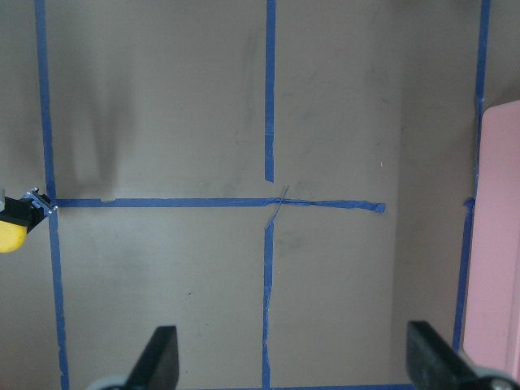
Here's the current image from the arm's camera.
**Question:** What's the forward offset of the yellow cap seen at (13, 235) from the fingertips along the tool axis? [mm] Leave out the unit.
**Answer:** 181

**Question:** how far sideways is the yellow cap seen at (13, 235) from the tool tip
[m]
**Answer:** left by 0.240

